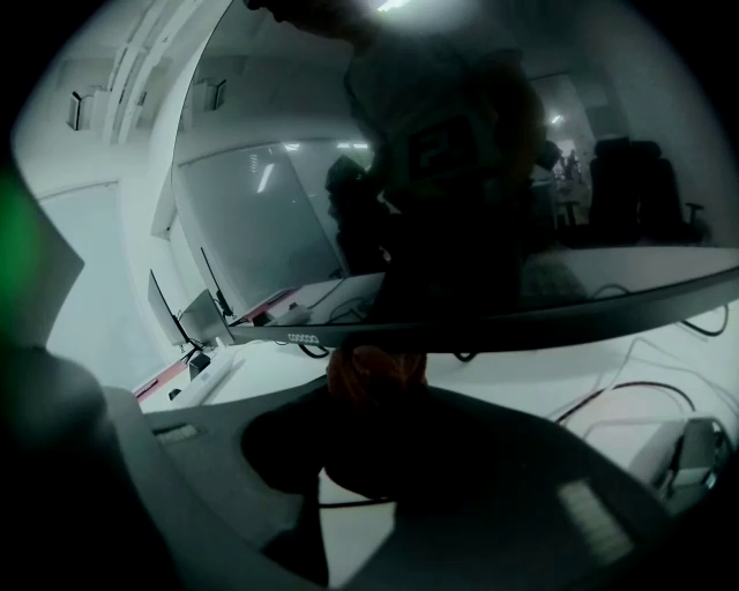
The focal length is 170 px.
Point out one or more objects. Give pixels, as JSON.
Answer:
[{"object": "monitor", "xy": [462, 174]}]

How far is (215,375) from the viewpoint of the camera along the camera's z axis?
0.993 ft

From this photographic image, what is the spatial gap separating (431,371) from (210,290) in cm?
126.1

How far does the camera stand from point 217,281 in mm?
787

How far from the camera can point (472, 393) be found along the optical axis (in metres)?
0.14

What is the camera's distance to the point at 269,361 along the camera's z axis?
0.37m

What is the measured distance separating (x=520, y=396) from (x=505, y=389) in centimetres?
1.6

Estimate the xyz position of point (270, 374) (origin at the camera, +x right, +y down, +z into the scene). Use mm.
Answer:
(-207, 166, 315)

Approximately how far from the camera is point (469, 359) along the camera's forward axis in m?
0.18

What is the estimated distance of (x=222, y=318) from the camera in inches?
21.74

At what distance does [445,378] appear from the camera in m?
0.17

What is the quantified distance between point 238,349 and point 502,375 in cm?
75.2

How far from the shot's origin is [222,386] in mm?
309

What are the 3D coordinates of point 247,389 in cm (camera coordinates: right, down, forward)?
(-24.6, 19.1, 28.2)
